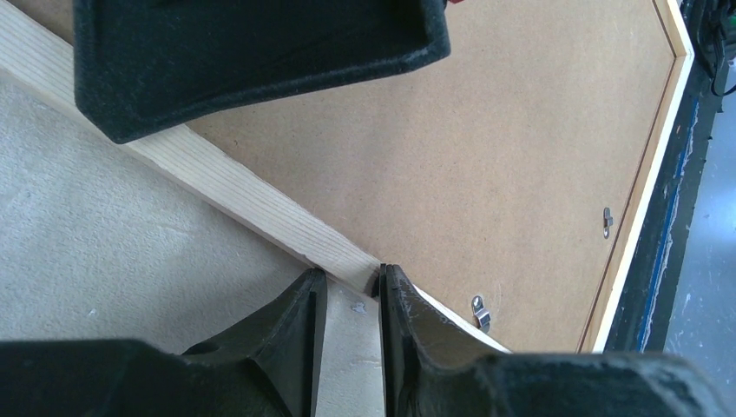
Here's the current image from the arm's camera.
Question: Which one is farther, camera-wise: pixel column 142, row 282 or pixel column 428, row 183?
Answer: pixel column 428, row 183

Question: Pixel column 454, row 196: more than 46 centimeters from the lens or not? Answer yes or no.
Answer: no

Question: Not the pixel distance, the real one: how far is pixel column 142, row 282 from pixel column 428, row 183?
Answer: 12.1 centimeters

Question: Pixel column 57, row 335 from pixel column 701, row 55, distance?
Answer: 52.7 centimeters

